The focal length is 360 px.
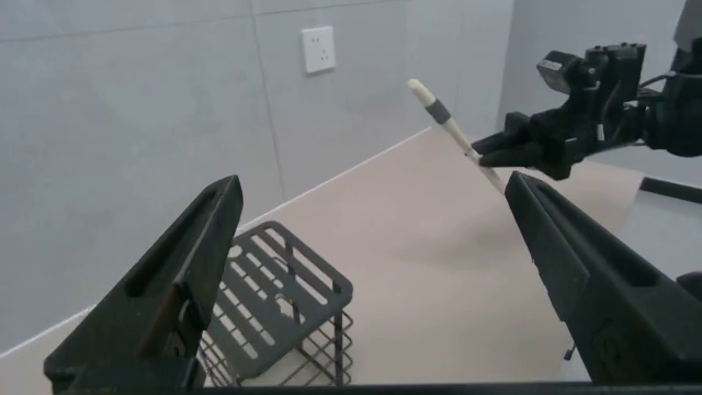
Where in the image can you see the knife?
[439,112]

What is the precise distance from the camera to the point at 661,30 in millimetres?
1611

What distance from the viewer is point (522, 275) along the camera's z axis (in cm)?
61.0

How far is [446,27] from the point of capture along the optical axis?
1098 mm

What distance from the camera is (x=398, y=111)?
105.6 centimetres

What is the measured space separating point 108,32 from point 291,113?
13.67 inches

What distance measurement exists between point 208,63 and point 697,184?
8.539ft

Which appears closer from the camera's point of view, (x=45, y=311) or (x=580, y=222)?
(x=580, y=222)

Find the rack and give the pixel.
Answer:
(283, 307)

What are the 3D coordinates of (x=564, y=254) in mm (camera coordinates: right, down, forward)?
(57, 13, 94)

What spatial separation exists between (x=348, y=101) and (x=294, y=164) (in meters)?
0.213

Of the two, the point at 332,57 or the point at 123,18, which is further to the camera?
the point at 332,57

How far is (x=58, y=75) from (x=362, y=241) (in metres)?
0.537

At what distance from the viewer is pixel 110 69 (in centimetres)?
49.7

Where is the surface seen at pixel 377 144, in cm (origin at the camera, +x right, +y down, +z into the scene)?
(8.2, -17.1, 103.6)

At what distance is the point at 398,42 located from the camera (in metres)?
0.948

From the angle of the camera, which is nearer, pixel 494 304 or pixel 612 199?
pixel 494 304

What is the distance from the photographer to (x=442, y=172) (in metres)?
0.959

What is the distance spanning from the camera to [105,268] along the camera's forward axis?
583 millimetres
